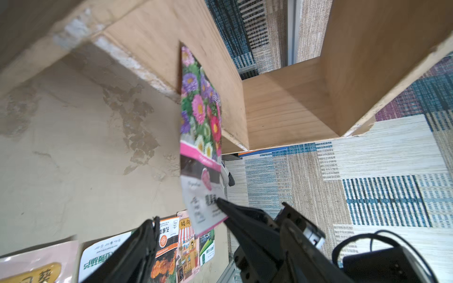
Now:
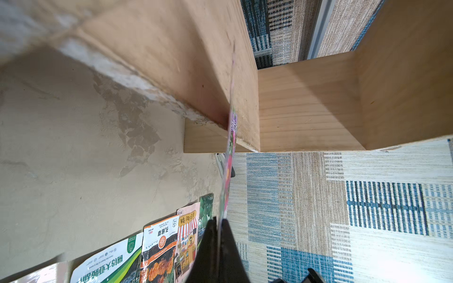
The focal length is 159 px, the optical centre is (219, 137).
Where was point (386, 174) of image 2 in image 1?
[379, 169]
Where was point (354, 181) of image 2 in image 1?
[350, 179]
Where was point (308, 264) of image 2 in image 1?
hidden
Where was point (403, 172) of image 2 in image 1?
[395, 165]
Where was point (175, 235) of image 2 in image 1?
[176, 236]
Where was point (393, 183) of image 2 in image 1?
[387, 177]
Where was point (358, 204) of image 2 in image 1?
[357, 201]
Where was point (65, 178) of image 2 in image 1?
[79, 170]
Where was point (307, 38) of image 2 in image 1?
[285, 52]
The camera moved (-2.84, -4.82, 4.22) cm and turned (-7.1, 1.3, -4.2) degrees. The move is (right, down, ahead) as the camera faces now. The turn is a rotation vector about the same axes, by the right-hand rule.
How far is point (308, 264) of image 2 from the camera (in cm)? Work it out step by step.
Same point in image 1: hidden, so can't triangulate
Depth ≈ 64.7 cm
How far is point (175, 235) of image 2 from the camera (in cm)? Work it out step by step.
Same point in image 1: (176, 236)
Lens distortion: small, but non-square pixels can throw off triangulation
Depth ≈ 40.2 cm
